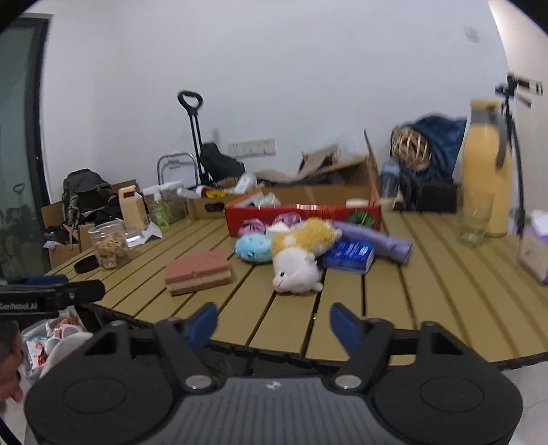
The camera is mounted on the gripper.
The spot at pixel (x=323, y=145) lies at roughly 1.161 m from the camera.
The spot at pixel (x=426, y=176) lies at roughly 0.885 m from the camera.
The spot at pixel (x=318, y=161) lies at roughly 0.870 m from the camera.
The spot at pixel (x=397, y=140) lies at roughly 0.946 m from the camera.
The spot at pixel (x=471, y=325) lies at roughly 0.219 m from the camera.
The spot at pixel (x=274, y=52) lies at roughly 1.024 m from the camera.
